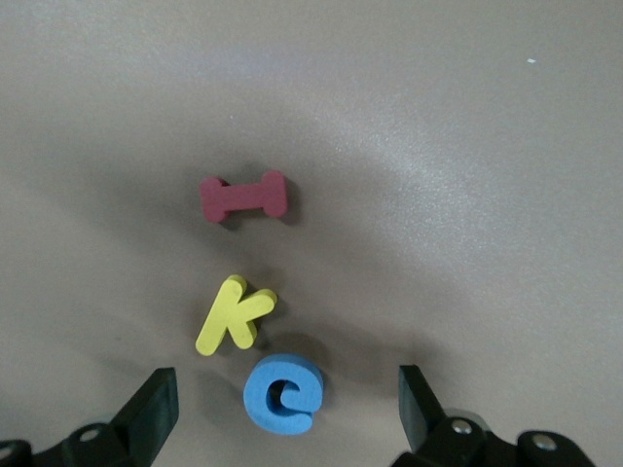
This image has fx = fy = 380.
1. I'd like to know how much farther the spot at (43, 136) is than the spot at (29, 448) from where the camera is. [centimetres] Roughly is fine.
The spot at (43, 136) is 4 centimetres farther back.
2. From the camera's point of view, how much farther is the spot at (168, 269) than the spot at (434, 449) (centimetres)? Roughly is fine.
5 centimetres more distance.
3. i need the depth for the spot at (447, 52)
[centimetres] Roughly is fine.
Looks like 13 centimetres.
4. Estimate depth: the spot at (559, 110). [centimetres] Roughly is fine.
It's about 13 centimetres away.
